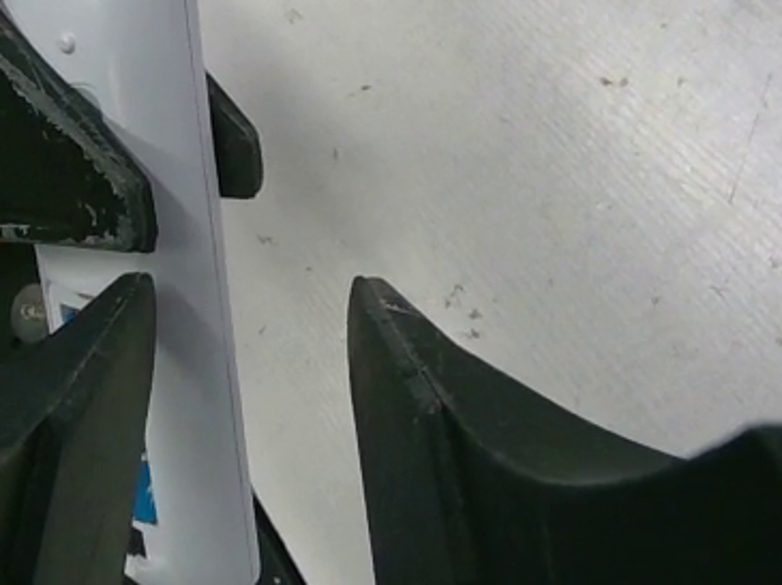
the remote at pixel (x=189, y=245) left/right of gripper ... left
